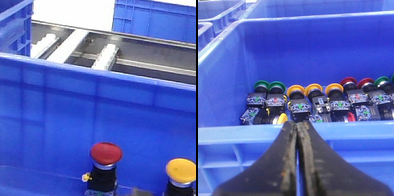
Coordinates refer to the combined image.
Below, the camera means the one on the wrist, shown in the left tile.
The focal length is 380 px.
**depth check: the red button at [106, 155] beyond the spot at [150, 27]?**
No.

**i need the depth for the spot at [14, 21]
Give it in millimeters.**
Somewhere near 638 millimeters.

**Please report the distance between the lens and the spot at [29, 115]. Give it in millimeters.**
Approximately 474 millimeters.

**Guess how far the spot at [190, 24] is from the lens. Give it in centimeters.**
118.1 centimeters.

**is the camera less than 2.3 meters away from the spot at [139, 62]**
Yes.

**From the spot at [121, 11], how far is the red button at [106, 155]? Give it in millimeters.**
They're about 846 millimeters apart.

